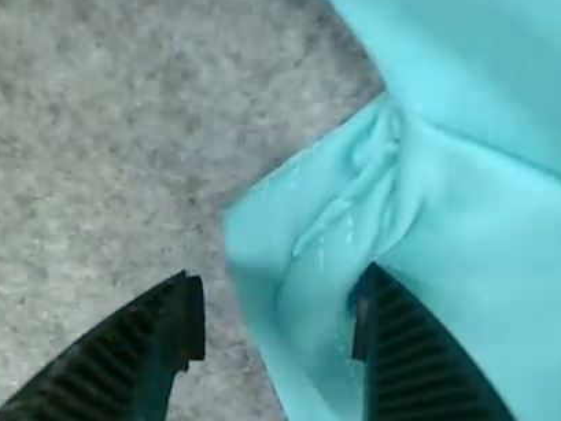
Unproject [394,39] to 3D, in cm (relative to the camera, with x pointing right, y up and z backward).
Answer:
(1.8, 2.8, -10.4)

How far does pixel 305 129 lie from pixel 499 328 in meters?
0.06

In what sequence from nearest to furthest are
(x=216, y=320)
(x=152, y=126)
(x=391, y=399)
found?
(x=391, y=399) < (x=152, y=126) < (x=216, y=320)

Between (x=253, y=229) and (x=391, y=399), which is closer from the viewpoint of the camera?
(x=391, y=399)

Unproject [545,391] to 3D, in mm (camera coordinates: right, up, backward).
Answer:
(56, -39, -139)

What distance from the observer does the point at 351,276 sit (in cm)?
12.6

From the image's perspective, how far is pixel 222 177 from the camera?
11.9cm

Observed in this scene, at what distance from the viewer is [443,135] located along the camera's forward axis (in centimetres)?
11.1

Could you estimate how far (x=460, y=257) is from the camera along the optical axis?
0.407 ft

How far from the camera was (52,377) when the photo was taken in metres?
0.10

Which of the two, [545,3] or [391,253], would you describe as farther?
[391,253]

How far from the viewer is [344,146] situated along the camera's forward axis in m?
0.11

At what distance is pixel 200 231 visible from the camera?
0.13m

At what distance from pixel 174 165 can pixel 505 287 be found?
6.9 cm

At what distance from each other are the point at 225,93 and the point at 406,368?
0.06 meters

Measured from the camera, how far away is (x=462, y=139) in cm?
11.1
